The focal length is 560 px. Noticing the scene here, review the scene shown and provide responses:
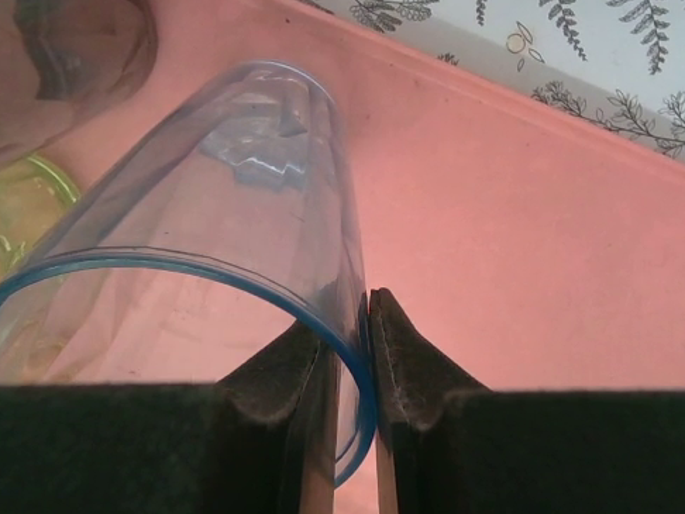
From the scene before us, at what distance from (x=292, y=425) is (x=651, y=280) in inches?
9.08

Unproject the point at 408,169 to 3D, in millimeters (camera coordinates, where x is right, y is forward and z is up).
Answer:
(28, 234, 37)

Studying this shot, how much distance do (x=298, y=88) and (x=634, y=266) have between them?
0.543 feet

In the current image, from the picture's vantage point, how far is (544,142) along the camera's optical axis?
223mm

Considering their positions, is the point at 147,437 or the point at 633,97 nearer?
the point at 147,437

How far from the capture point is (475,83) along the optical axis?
0.703 ft

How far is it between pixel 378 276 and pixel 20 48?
166 mm

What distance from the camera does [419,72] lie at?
216mm

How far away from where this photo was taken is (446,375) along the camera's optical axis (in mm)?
86

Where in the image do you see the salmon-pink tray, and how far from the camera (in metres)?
[587, 242], 0.239 metres

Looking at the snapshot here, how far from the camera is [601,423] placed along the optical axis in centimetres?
3.3

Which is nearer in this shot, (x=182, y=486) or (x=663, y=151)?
(x=182, y=486)

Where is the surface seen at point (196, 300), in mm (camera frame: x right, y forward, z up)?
(-43, 167, -13)

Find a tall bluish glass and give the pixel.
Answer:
(189, 257)

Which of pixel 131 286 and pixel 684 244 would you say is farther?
pixel 684 244

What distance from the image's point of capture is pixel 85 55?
16.5 centimetres

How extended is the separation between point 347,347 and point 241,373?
0.024 metres

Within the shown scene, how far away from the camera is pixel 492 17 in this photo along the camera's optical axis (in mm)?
208

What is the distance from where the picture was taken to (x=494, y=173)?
0.230 m
